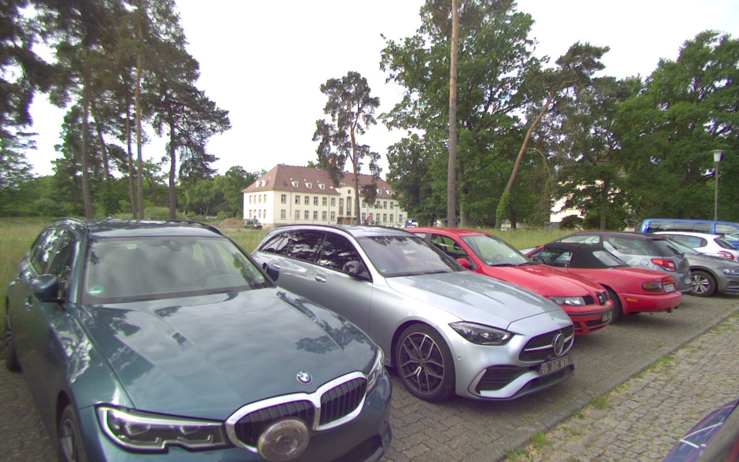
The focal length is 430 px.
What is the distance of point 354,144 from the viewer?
58.6 meters

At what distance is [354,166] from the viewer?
5829 cm

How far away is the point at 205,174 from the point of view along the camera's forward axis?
4515cm

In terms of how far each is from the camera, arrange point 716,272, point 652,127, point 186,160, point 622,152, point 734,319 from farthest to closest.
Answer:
point 652,127, point 622,152, point 186,160, point 716,272, point 734,319

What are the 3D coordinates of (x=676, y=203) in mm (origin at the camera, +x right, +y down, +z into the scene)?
(38902, -3411, 57047)

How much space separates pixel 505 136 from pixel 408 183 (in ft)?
92.9

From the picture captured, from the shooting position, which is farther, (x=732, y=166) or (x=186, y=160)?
(x=732, y=166)

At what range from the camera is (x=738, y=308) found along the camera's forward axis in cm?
878

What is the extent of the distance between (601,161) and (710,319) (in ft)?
159

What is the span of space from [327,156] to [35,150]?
109 feet

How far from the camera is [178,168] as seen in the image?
45.3 meters

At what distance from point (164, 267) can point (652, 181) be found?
60.3 m

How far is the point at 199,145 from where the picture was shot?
4762 cm

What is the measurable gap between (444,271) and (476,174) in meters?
46.2

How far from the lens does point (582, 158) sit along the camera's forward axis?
2170 inches

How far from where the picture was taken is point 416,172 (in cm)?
7621

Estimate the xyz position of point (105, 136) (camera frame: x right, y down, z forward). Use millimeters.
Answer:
(-29999, -10402, 47494)

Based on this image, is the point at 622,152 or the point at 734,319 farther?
the point at 622,152

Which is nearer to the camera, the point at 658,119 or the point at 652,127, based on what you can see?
the point at 658,119

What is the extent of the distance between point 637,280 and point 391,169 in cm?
7294

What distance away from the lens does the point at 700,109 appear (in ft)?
182

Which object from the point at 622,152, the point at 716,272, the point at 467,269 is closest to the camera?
the point at 467,269

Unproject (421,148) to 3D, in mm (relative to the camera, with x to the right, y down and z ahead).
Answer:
(9421, -14395, 78939)
